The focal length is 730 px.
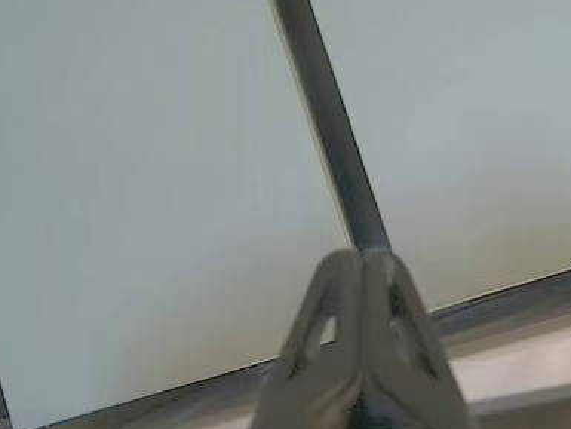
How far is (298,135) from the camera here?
0.534m

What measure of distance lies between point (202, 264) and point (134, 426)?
155mm

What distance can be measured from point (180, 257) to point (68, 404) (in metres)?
0.175

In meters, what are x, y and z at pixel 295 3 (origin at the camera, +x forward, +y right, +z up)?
(0.533, 0.008, 0.155)

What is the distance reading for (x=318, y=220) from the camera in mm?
531

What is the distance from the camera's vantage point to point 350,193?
519 mm

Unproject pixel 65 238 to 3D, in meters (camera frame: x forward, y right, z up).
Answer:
(0.649, -0.184, -0.019)

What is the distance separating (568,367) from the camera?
0.454 meters

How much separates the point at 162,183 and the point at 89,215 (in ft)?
0.263

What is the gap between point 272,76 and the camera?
1.780ft

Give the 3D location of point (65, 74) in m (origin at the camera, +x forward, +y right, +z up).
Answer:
(0.641, -0.185, 0.120)

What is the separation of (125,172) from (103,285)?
0.097m

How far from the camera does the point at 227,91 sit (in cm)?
56.1

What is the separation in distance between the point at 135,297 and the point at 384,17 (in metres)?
0.302

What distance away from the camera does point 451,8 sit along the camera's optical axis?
0.472 meters

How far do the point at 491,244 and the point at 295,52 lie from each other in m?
0.199

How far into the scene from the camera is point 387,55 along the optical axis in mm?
496

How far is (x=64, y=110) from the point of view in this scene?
0.642 metres
